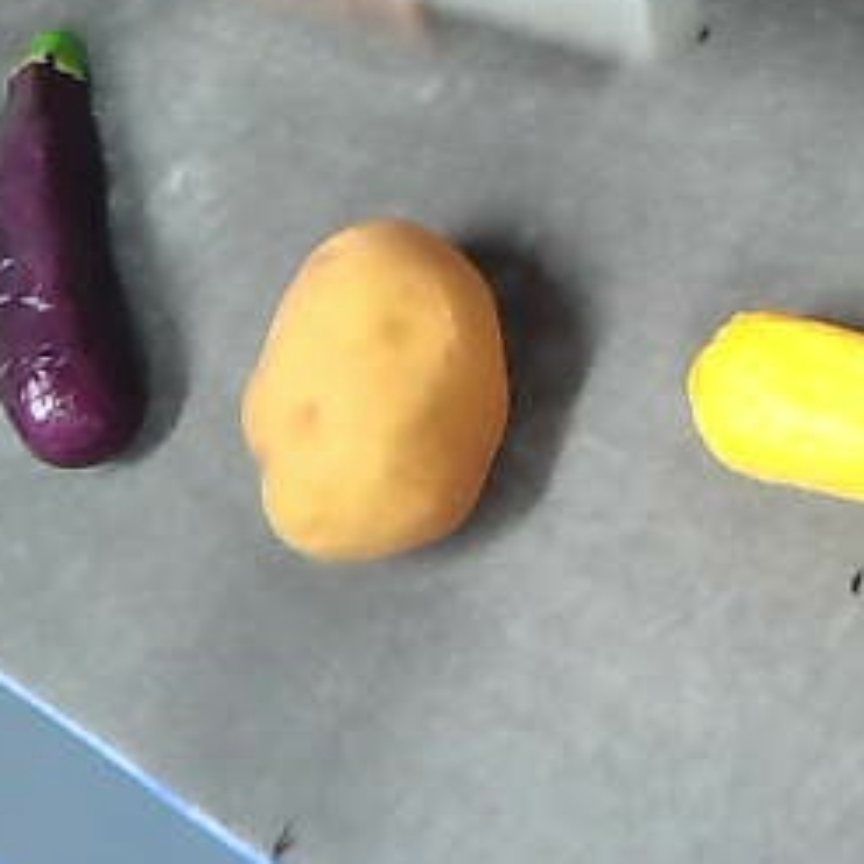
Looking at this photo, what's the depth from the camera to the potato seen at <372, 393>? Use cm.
37.8 cm

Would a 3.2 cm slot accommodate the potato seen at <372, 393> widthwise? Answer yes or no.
no

